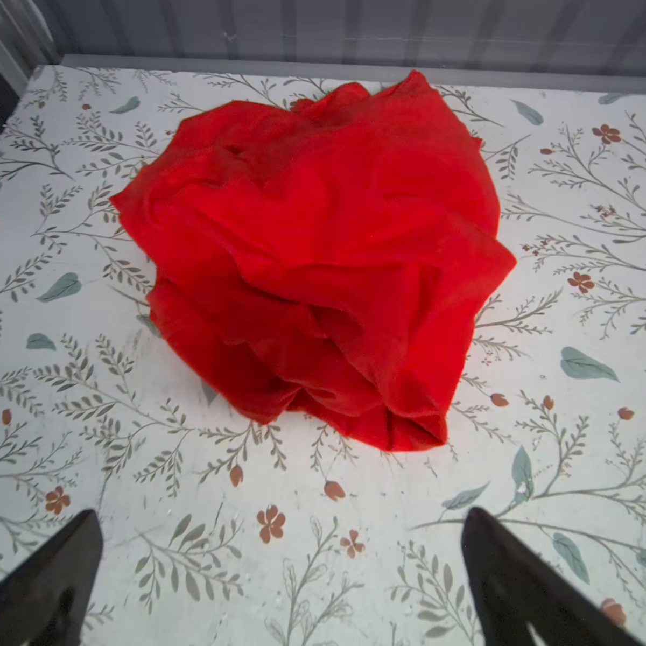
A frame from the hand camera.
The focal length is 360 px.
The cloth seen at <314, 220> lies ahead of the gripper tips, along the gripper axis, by 119 millimeters.
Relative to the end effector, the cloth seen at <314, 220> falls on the right.
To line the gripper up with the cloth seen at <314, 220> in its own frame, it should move 19 millimeters right and 49 millimeters up.
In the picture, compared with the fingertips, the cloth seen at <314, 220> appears higher.
